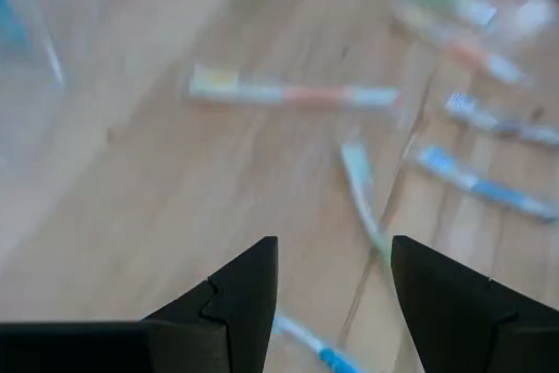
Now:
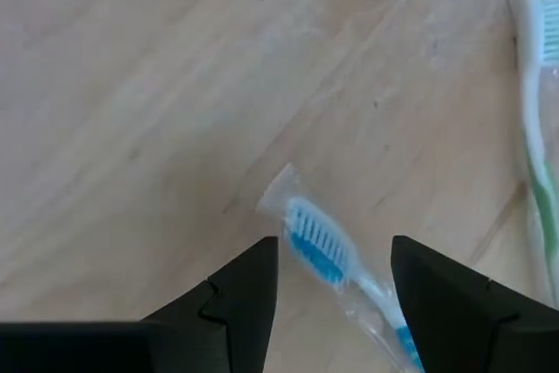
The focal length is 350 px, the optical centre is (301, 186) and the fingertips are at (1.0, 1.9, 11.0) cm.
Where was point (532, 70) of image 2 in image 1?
[354, 186]
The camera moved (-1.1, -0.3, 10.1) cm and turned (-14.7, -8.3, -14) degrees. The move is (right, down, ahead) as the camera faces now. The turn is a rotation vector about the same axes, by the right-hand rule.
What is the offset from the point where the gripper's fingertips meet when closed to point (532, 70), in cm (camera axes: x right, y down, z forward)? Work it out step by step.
Match in image 1: (354, 186)
Lens distortion: small
With the camera's turn undone = (354, 186) rotated by (14.7, 8.3, 14) degrees = (419, 114)
Parallax in x = 419 - 532 = -113 px
Pixels from centre = 419 - 301 = 118 px
Depth = (focal length * move right - pixels from centre * move ahead) / parallax = (350 * (-1.1) - 118 * 10.1) / (-113) = (-385 - 1191.8) / (-113) = -1576.8 / (-113) = 14.0 cm
Right of the camera ≈ 9.4 cm
Down from the camera ≈ -4.7 cm
From the fingertips = (right, down, depth) - fingertips = (9.4, -4.7, 14.0) - (1.0, 1.9, 11.0) = (8.4, -6.6, 3.0) cm
Would closing now pinch that exact spot? no
